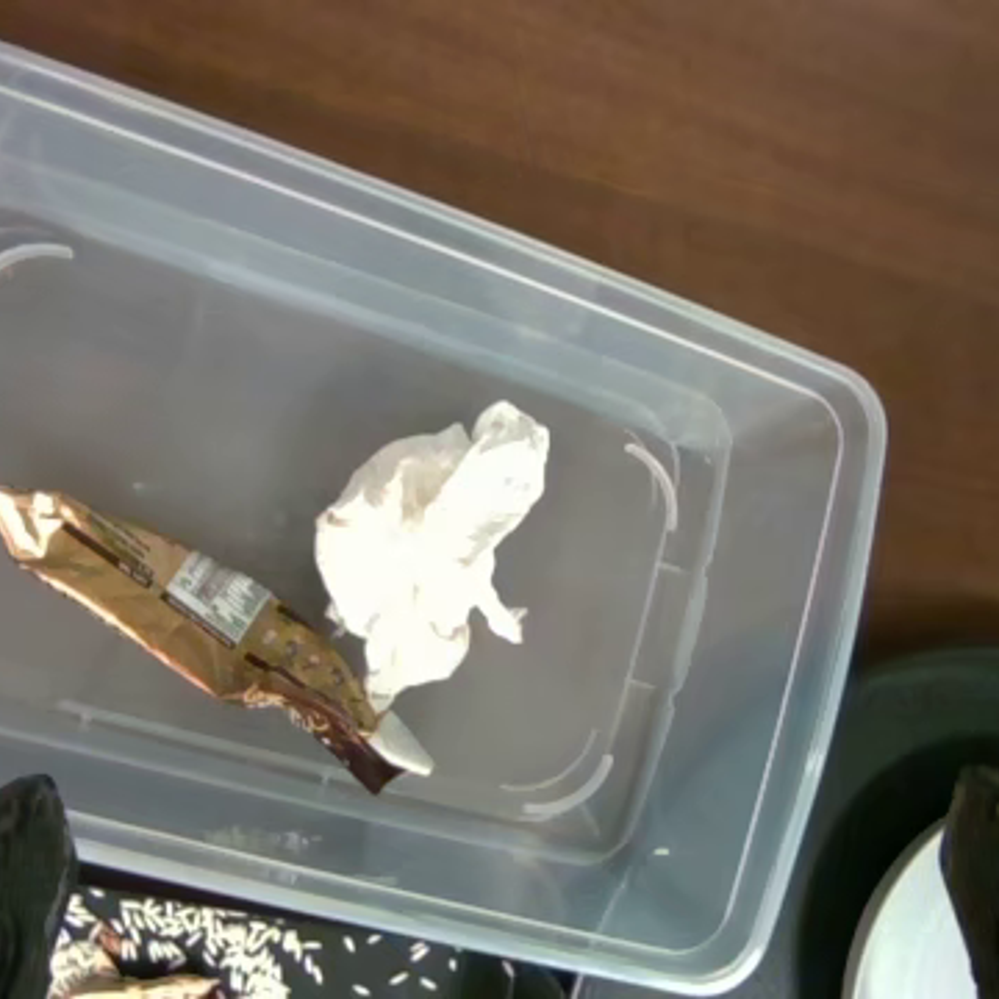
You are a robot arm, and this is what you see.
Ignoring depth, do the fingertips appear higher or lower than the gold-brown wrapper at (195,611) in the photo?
Lower.

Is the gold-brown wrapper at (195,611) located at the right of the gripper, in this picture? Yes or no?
No.

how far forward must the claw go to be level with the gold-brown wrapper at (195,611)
Around 181 millimeters.

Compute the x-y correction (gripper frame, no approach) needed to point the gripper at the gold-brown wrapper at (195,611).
106 millimeters left / 92 millimeters down.

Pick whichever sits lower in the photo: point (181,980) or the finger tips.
Point (181,980).

